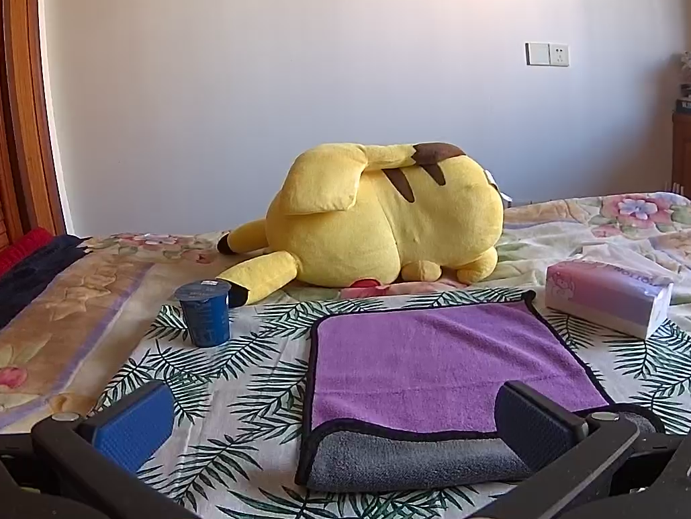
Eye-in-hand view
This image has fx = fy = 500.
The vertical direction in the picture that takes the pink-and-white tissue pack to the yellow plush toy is up.
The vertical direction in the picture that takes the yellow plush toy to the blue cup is down.
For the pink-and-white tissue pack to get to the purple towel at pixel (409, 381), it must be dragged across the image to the left.
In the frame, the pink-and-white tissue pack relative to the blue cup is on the right.
